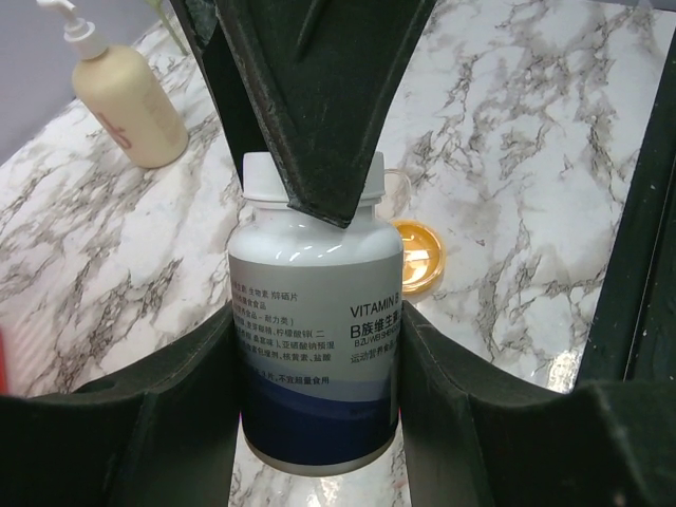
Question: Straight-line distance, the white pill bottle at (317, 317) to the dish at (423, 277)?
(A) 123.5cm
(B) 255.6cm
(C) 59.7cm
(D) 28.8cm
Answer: D

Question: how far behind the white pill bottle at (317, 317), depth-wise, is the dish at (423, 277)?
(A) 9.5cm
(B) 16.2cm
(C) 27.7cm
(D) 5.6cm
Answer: C

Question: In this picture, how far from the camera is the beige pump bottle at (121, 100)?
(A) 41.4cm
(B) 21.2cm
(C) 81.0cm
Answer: A

